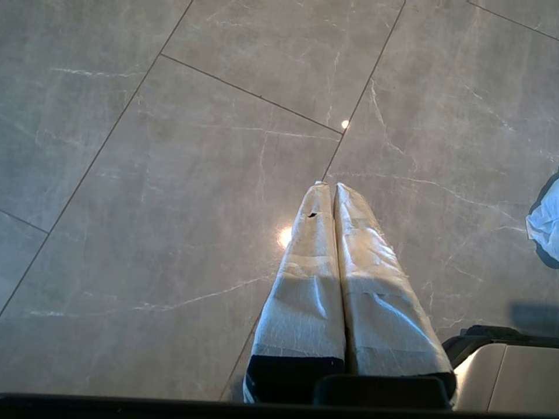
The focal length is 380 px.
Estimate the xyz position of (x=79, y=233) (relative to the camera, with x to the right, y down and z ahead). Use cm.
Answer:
(-37.9, 4.6, 73.1)

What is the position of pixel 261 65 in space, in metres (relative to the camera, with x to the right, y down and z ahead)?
(-0.038, -0.306, 0.811)

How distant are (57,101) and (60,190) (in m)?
0.19

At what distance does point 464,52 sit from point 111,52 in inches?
30.10

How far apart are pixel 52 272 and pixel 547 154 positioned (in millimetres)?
1015

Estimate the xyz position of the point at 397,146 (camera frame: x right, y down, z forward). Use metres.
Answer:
(0.243, -0.128, 0.771)

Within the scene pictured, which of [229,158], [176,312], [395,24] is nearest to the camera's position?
[176,312]

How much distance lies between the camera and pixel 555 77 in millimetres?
808

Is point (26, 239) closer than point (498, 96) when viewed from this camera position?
Yes

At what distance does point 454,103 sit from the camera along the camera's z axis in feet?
2.60

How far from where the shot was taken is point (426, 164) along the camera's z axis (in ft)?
2.50

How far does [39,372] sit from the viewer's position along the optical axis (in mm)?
681

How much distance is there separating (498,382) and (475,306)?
11.82 inches

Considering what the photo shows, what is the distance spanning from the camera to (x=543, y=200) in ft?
2.30

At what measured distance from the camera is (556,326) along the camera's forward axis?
692 mm

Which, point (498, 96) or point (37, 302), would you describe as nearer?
point (37, 302)

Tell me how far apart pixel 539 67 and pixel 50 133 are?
1047 mm

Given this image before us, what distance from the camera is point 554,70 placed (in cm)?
81.2

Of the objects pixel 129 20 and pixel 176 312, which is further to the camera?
pixel 129 20

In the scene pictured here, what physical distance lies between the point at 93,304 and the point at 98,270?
62 mm

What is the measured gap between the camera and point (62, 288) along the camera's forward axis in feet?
2.33

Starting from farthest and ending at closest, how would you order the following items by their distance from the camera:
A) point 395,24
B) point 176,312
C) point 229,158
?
point 395,24, point 229,158, point 176,312

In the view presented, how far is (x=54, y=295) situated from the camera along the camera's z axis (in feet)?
2.32
